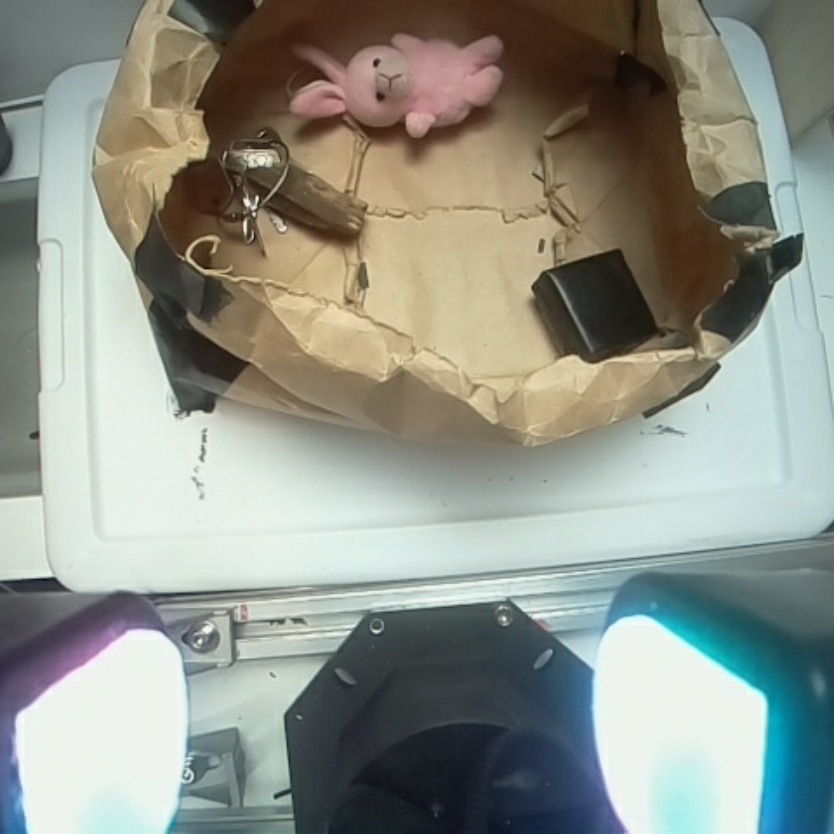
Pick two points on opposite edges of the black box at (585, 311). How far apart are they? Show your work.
Real span ≈ 4.6 cm
Endpoints: (548, 329), (637, 287)
Span in pixels = √((637 − 548)² + (329 − 287)²) = 98 px
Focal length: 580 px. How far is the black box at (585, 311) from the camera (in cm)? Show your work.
Distance from the camera = focal length × real span ÷ span in pixels = 580 × 4.6 ÷ 98 = 27.2 cm
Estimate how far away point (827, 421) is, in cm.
29.2
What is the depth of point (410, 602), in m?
0.290
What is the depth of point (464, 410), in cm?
18.5
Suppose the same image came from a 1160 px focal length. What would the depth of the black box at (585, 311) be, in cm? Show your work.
Distance from the camera = focal length × real span ÷ span in pixels = 1160 × 4.6 ÷ 98 = 54.4 cm
